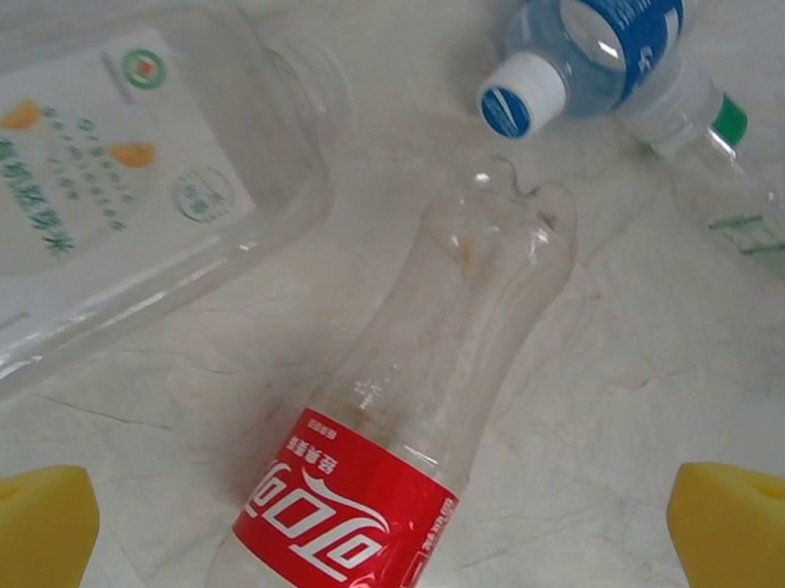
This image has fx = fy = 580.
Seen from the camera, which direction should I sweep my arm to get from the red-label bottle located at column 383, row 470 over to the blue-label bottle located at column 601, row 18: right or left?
right

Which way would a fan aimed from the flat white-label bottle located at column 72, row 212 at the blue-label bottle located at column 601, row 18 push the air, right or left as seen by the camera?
right

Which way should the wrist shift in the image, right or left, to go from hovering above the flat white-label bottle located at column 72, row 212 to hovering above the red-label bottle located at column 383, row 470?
right

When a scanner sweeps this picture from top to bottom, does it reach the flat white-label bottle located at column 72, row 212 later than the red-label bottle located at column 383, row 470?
no

